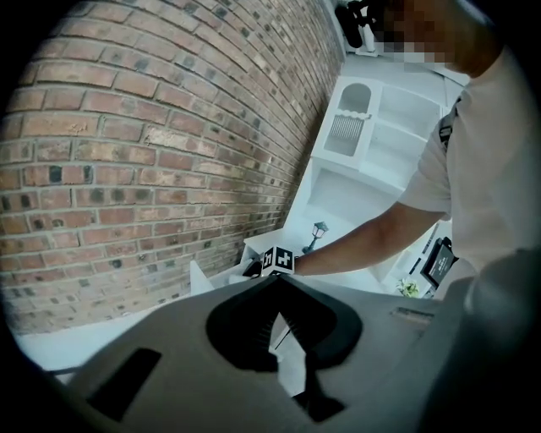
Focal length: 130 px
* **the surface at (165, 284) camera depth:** 44.3 centimeters
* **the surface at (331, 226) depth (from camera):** 95.3 centimeters
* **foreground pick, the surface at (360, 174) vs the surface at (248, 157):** The surface at (248, 157)
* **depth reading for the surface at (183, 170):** 35.2 centimeters
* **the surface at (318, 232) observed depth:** 61.7 centimeters
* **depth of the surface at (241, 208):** 65.5 centimeters
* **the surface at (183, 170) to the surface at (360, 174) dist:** 85.6 centimeters
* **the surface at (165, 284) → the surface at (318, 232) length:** 78.3 centimeters
